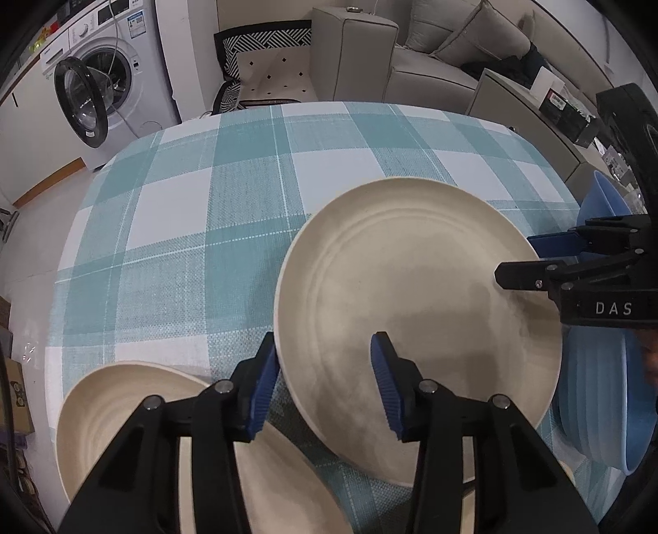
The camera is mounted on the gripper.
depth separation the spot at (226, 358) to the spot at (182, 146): 85 mm
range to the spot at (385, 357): 99 mm
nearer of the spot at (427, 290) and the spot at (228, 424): the spot at (228, 424)
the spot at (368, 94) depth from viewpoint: 724 mm
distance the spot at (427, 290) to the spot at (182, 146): 275 mm
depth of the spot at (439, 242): 173 mm
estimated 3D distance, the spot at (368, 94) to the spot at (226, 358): 929 mm
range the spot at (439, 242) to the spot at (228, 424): 171 mm
